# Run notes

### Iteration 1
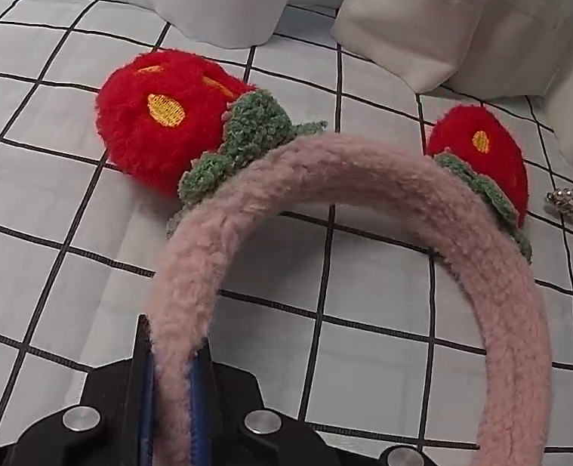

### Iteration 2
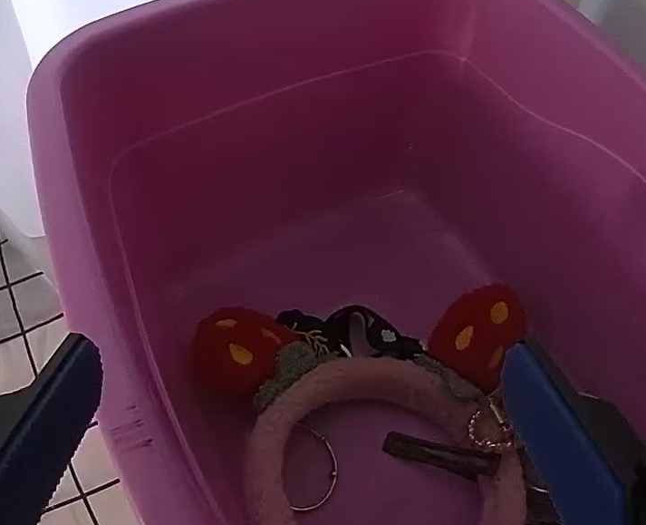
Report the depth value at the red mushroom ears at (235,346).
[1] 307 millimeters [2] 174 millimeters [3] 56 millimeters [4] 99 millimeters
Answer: 1
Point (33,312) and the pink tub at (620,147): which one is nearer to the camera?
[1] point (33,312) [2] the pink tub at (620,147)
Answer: 2
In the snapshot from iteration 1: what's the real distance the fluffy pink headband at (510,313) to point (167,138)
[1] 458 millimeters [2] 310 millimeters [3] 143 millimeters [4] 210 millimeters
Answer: 3
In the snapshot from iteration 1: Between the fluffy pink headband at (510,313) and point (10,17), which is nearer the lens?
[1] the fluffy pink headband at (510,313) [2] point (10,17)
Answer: 1
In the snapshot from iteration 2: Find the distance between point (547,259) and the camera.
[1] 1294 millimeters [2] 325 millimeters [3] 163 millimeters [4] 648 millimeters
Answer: 2
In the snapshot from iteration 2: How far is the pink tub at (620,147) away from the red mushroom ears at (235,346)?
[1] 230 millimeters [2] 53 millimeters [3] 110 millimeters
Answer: 1
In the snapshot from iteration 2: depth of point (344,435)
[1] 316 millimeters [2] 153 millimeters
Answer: 1
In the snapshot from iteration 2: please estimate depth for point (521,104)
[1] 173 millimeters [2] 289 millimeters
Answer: 2
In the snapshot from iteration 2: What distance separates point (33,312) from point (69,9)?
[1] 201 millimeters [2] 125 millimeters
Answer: 1
